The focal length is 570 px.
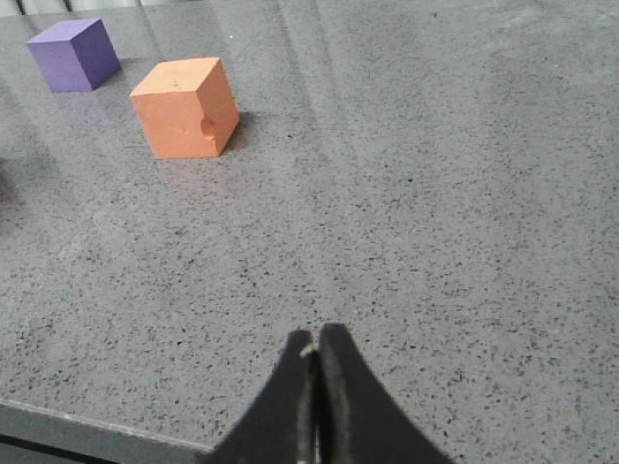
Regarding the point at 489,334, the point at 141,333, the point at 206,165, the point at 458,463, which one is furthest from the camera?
the point at 206,165

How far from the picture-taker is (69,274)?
394 mm

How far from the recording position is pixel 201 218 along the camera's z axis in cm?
41.5

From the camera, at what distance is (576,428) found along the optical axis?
0.246 meters

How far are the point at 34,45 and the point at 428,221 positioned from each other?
50.0 centimetres

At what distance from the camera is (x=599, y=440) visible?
24.1cm

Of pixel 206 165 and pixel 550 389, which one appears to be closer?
pixel 550 389

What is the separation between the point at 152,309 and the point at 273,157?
0.545 feet

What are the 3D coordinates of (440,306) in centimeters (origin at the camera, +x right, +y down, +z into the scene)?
(7.1, 4.1, 31.0)

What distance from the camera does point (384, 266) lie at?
34.1 cm

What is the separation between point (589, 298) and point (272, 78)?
38.2 cm

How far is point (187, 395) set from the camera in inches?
11.78

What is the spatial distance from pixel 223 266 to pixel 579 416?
218 millimetres

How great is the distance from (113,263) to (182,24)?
1.528 feet

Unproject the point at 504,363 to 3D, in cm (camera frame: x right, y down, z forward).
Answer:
(9.4, 6.3, 27.7)

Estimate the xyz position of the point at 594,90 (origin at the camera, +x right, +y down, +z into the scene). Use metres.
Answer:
(0.223, -0.111, 0.444)

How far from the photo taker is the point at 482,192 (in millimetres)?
375

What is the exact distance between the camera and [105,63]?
2.122ft

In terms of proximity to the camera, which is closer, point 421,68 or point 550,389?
point 550,389

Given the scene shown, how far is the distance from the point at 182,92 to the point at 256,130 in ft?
0.258

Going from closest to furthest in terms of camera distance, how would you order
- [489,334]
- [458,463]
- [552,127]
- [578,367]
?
1. [458,463]
2. [578,367]
3. [489,334]
4. [552,127]

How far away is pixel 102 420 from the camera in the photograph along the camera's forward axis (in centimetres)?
29.8

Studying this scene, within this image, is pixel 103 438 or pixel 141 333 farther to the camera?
pixel 141 333
